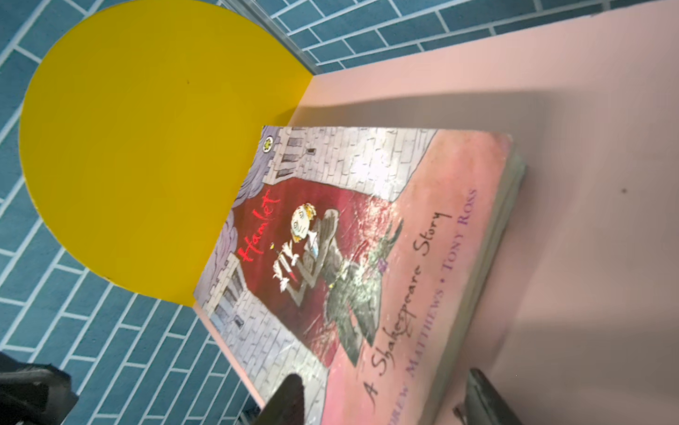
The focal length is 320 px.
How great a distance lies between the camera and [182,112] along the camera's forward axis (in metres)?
0.232

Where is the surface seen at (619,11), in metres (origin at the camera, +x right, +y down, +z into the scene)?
(0.108, -0.073, 0.108)

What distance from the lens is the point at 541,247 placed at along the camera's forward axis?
0.326 feet

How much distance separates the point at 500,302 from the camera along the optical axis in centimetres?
10.1

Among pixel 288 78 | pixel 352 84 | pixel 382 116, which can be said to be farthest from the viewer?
pixel 288 78

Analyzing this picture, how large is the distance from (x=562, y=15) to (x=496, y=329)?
38.0 centimetres

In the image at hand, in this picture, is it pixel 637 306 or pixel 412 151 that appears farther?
pixel 412 151

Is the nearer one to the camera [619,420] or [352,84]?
[619,420]

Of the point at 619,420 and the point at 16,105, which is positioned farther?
the point at 16,105

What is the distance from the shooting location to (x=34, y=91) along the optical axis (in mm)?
191

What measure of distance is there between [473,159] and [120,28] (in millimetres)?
219

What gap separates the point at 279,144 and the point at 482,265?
0.170 meters

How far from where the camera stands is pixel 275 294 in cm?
18.3

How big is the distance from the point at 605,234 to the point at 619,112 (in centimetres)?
4.2

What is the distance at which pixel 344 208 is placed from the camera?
164 millimetres

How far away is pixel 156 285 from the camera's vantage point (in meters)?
0.242

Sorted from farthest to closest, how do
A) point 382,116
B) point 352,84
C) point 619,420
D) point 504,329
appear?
1. point 352,84
2. point 382,116
3. point 504,329
4. point 619,420

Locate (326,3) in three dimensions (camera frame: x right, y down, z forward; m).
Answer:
(-0.018, -0.317, 0.515)

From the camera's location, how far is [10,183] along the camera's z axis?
1.683 ft

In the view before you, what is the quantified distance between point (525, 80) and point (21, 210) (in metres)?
0.670

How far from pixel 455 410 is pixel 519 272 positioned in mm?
46

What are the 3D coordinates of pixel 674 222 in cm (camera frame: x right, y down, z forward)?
(9.3, 0.2, 7.7)

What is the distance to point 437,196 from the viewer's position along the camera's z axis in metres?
0.120
